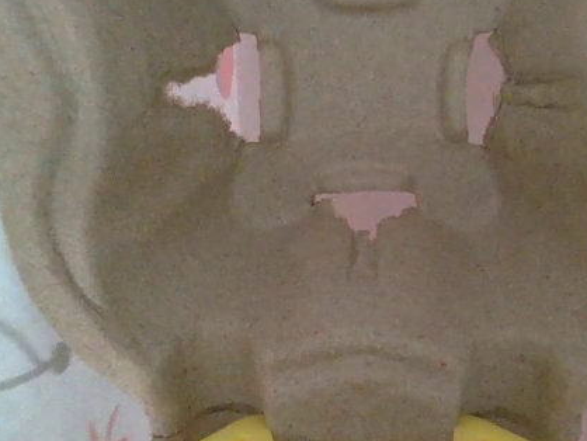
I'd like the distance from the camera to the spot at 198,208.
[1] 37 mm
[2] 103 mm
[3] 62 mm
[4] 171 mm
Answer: [2] 103 mm
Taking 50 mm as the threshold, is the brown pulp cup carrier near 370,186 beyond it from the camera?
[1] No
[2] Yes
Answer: [2] Yes
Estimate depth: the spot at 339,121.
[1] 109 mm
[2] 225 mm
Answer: [1] 109 mm
